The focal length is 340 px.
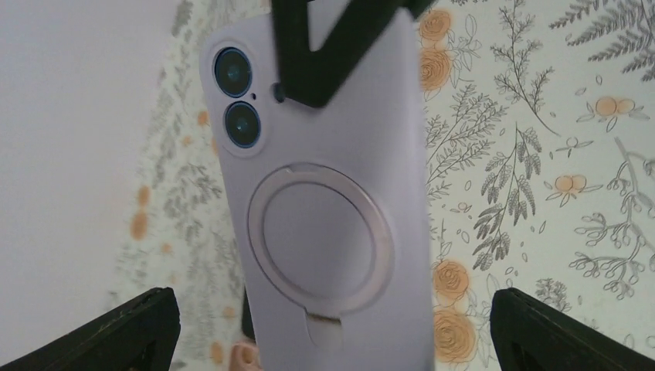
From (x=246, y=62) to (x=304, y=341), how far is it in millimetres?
105

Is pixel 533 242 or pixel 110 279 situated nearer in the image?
pixel 533 242

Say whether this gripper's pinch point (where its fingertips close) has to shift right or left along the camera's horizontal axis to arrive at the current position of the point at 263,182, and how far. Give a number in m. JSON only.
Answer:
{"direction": "left", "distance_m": 0.024}

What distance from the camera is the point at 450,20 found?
283 millimetres

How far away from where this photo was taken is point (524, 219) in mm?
235

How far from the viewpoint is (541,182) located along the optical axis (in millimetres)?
234

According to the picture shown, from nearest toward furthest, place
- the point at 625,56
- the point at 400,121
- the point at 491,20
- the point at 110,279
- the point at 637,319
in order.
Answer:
the point at 400,121 < the point at 637,319 < the point at 625,56 < the point at 491,20 < the point at 110,279

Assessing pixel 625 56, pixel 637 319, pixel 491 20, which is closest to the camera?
pixel 637 319

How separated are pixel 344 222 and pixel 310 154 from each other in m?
0.024

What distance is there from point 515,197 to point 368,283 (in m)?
0.180

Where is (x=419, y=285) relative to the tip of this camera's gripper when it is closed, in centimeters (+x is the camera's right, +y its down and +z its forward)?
(2.6, -0.3, 0.9)

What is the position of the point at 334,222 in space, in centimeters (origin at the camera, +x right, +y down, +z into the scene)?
(0.2, 1.2, 10.9)

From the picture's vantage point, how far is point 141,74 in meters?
0.461

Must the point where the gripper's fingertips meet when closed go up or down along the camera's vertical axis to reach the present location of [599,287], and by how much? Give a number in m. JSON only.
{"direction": "down", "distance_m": 0.031}

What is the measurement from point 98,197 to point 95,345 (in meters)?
0.454

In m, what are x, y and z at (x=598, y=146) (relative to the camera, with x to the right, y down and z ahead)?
(0.180, -0.025, 0.221)

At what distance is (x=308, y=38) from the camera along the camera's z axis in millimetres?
92

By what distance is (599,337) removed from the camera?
0.207 feet

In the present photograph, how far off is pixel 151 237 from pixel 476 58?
1.393ft

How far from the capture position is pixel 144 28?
45.5cm

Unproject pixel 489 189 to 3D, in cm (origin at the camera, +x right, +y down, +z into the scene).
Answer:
(12.0, 0.4, 25.0)

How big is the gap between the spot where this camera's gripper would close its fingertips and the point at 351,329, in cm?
3.0

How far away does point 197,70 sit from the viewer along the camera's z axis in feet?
1.447

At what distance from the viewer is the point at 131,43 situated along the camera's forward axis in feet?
1.458

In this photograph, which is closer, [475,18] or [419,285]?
[419,285]

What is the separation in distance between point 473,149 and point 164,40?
0.453 meters
